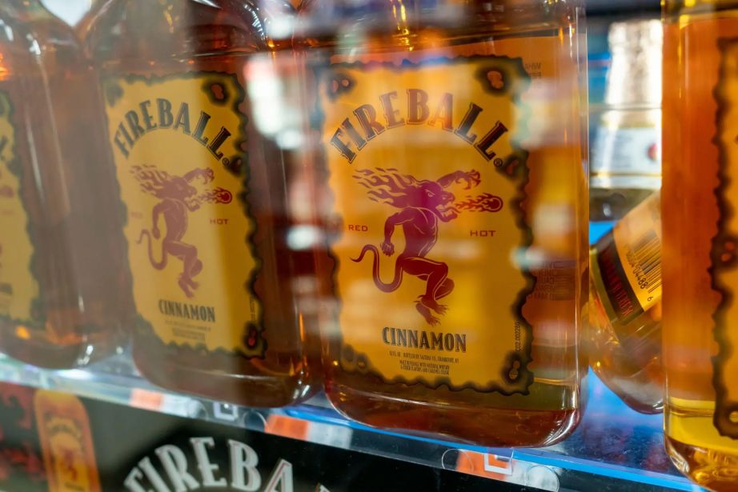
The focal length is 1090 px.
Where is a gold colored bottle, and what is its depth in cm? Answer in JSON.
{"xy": [628, 307], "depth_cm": 25.5}
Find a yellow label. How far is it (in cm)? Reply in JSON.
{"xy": [430, 219], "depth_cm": 25.2}
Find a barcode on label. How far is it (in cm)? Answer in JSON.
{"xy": [647, 261], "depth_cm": 25.4}
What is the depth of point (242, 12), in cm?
26.7
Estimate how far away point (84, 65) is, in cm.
30.7
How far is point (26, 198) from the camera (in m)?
0.312
